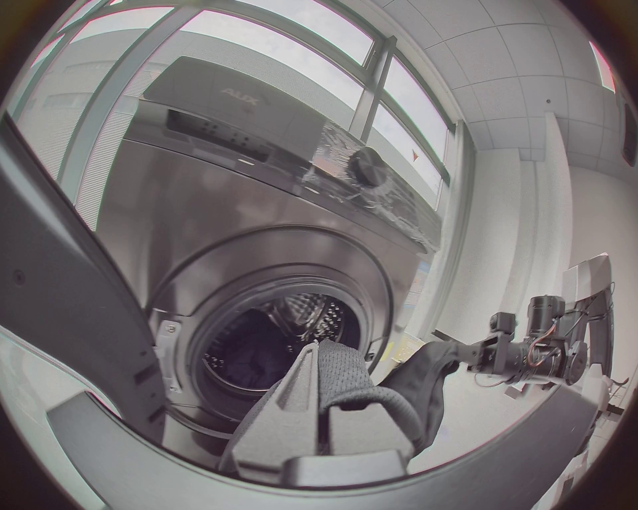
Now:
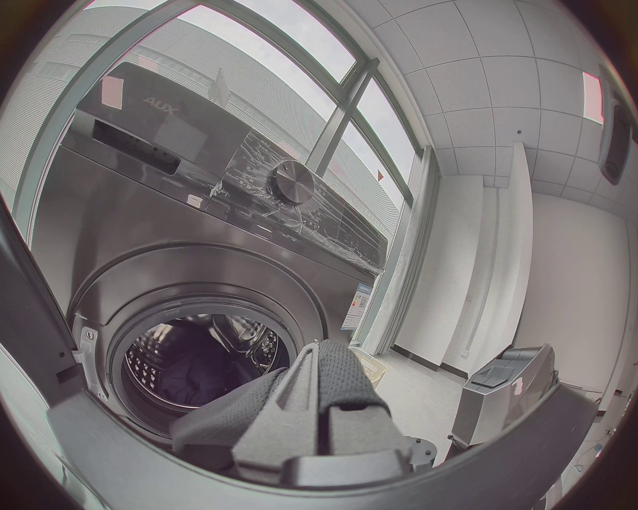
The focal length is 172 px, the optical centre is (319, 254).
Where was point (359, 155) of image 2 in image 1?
[392, 136]
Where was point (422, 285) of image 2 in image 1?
[463, 267]
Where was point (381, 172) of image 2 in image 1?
[416, 151]
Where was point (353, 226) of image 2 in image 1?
[415, 206]
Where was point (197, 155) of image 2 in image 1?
[283, 143]
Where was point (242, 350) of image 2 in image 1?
[299, 334]
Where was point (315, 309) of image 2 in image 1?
[385, 286]
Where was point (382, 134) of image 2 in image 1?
[412, 112]
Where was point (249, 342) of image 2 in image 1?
[306, 325]
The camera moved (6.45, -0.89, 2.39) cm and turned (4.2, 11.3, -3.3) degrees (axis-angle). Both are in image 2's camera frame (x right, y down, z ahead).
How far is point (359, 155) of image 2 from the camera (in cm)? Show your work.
Match in image 1: (392, 136)
Lens distortion: too large to triangulate
Depth ≈ 138.4 cm
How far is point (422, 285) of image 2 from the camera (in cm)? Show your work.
Match in image 1: (463, 267)
Lens distortion: too large to triangulate
Depth ≈ 211.3 cm
